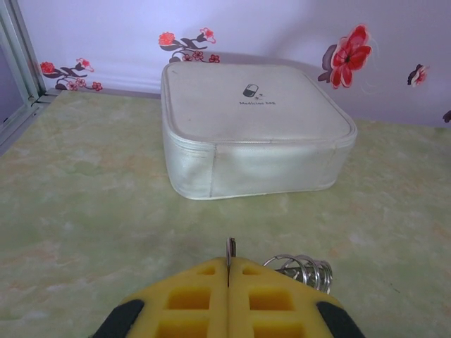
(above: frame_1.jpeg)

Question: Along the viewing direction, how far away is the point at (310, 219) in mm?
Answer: 363 millimeters

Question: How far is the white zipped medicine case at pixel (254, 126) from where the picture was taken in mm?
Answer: 343 millimeters

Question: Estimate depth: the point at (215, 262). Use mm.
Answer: 86 millimeters

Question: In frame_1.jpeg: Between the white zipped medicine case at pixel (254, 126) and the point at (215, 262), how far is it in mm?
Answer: 272 millimeters

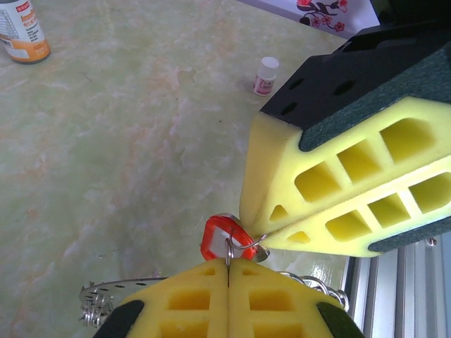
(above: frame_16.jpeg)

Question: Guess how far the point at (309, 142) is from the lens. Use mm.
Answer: 67 millimeters

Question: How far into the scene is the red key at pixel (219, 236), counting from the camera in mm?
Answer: 102 millimeters

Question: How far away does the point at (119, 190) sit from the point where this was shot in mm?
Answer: 303 millimeters

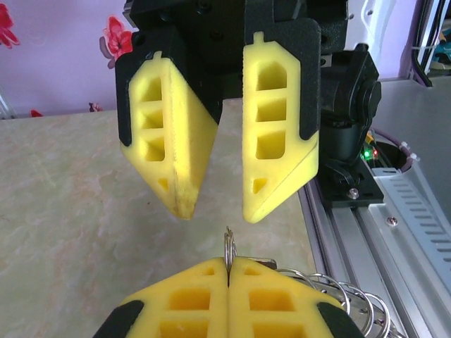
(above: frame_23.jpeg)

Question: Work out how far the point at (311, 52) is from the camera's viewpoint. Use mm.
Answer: 91 millimeters

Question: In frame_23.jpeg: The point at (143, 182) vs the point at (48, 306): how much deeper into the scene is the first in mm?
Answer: 149 millimeters

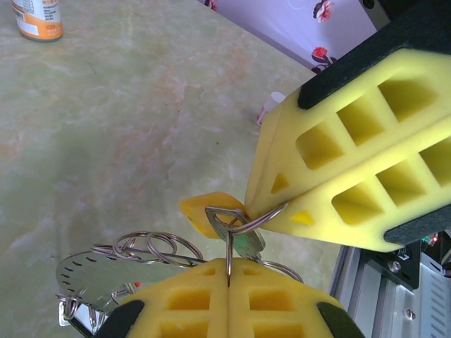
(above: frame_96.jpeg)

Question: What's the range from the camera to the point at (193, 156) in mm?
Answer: 342 millimeters

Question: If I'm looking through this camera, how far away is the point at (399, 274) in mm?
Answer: 317 millimeters

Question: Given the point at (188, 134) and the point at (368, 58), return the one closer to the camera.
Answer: The point at (368, 58)

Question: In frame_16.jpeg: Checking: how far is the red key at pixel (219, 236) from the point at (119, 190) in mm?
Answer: 232 millimeters

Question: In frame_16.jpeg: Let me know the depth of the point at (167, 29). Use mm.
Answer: 492 millimeters

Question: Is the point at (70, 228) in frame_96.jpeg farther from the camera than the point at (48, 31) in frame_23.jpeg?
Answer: No

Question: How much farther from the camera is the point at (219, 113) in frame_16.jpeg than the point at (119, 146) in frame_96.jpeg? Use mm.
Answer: 74 millimeters

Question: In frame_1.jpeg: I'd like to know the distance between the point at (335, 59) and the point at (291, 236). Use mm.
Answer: 377 millimeters

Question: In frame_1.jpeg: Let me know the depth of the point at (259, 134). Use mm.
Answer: 333 millimeters

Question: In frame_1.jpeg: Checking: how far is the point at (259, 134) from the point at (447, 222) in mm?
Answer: 303 millimeters

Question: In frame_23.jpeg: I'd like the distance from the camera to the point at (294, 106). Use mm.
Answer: 93 millimeters

